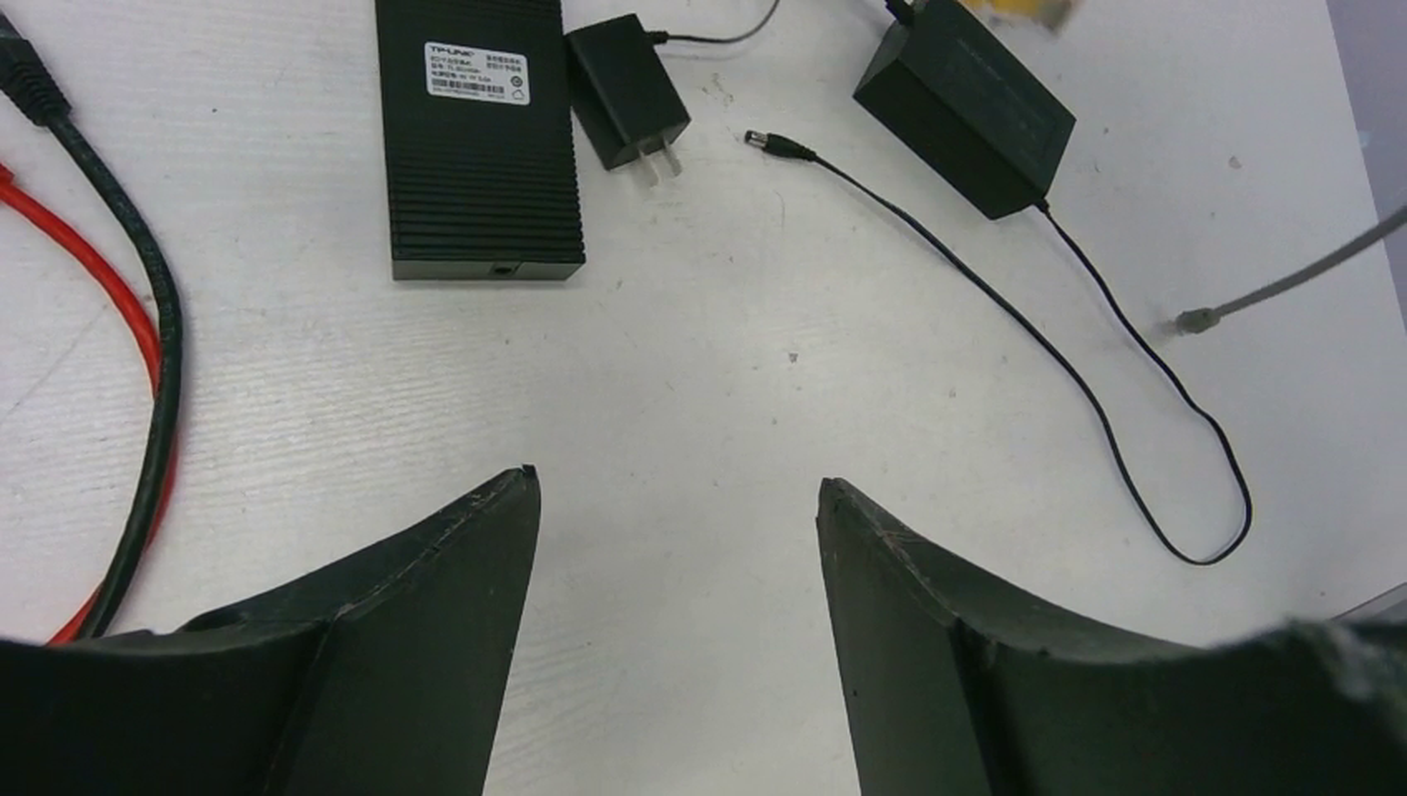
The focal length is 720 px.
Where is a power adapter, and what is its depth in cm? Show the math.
Position in the image: (949, 90)
Edge pixels: (918, 155), (1010, 53)
Span in pixels = √((1010 - 918)² + (155 - 53)²) = 137 px
Actual span ≈ 6.5 cm
Depth = focal length × actual span / span in pixels = 720 × 6.5 / 137 = 34.2 cm
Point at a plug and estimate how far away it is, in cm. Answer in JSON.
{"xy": [628, 103], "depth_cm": 28.0}
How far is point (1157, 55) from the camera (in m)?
0.473
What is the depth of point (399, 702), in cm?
8.4
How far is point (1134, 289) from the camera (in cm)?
43.2
